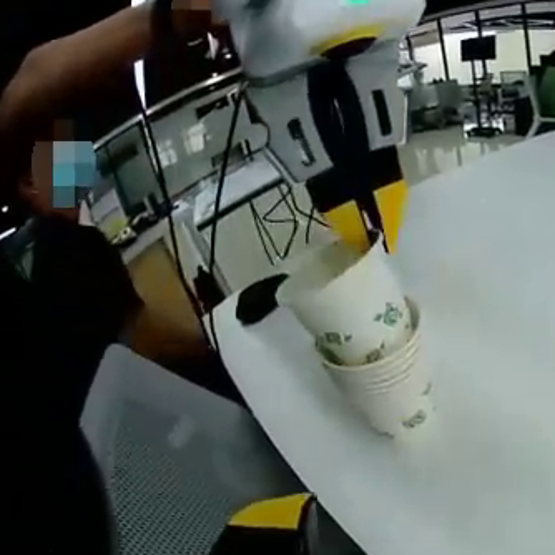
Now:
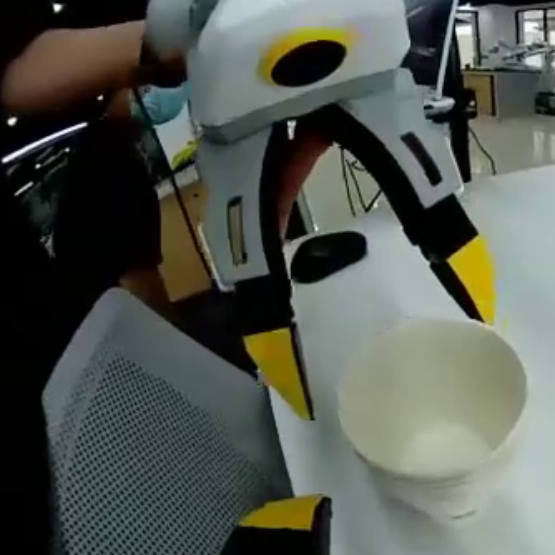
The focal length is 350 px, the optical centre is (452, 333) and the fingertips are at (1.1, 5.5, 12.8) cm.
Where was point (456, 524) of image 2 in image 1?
[414, 442]
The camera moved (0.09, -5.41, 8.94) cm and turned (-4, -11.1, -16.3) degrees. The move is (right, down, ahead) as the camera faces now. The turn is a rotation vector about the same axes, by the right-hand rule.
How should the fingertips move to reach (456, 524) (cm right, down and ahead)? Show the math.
Match in image 1: (414, 442)
Lens distortion: too large to triangulate
Depth by eye ≈ 19.5 cm
Right of the camera ≈ 0.2 cm
Down from the camera ≈ 11.9 cm
Offset = (right, down, depth) - fingertips = (0.2, 11.9, 19.5) - (1.1, 5.5, 12.8) = (-0.9, 6.4, 6.7) cm
Between the fingers? no
